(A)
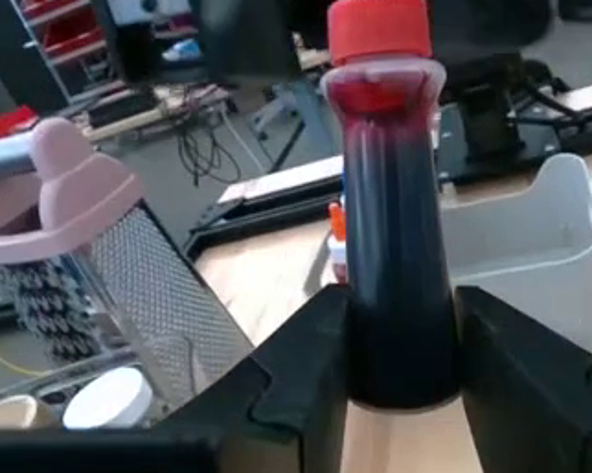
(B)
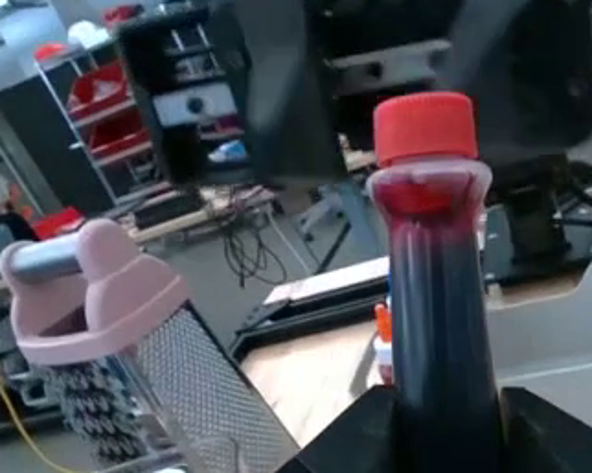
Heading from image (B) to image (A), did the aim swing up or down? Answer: down
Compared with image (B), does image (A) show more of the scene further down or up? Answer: down
